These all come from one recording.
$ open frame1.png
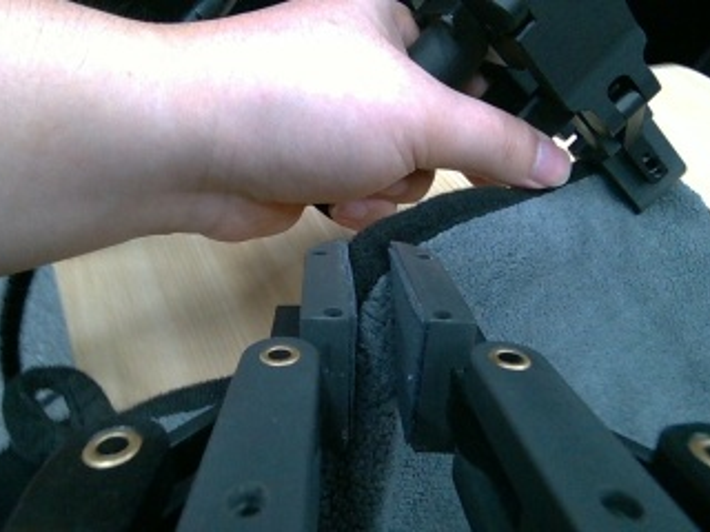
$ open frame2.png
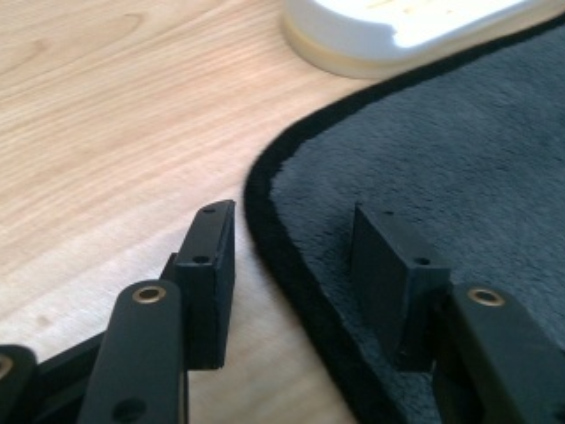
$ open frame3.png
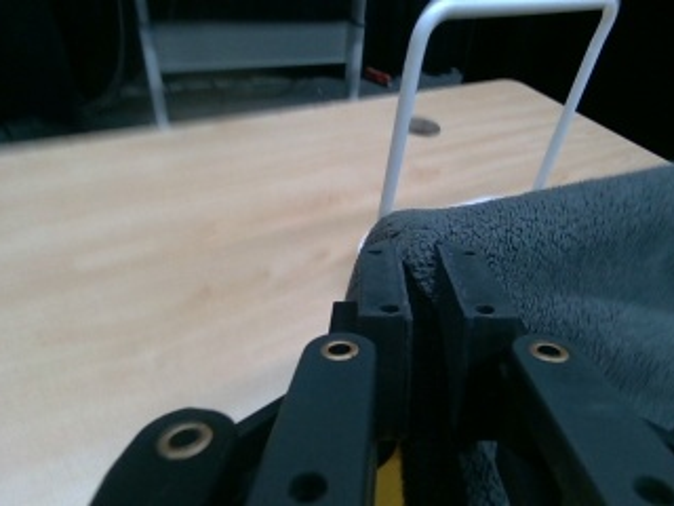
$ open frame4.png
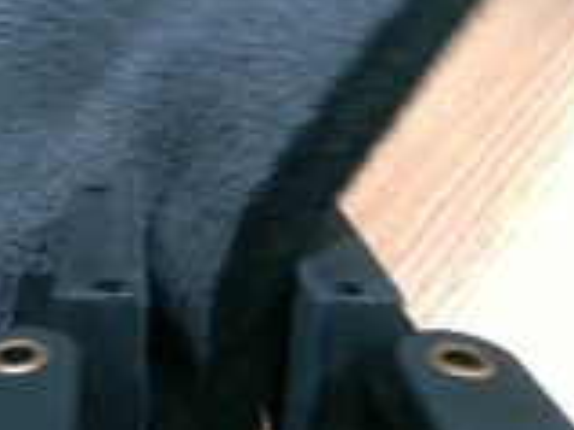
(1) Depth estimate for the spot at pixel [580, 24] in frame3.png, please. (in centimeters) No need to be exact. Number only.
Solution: 115
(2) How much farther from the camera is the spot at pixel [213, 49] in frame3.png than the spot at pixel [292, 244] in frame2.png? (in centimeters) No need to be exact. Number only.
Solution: 148
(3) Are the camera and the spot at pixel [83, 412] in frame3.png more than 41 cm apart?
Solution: No.
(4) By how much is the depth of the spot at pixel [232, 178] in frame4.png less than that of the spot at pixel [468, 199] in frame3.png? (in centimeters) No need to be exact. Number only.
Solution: 33
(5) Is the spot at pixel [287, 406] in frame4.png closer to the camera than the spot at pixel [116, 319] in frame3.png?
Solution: Yes.
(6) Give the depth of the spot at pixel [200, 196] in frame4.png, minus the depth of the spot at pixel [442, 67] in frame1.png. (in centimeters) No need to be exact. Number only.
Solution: -8
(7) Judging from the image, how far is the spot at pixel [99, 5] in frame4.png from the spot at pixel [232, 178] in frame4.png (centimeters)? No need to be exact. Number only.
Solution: 3
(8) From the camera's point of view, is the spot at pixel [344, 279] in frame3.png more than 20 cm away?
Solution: Yes.
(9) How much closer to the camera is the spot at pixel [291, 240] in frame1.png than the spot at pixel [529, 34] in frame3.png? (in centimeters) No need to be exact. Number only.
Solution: 102
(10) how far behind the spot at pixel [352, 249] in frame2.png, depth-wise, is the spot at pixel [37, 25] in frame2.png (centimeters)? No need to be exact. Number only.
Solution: 4
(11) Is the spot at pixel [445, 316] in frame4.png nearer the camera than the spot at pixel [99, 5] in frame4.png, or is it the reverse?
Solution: spot at pixel [99, 5] in frame4.png
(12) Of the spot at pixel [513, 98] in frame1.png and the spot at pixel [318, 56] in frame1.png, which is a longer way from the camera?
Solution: spot at pixel [513, 98] in frame1.png
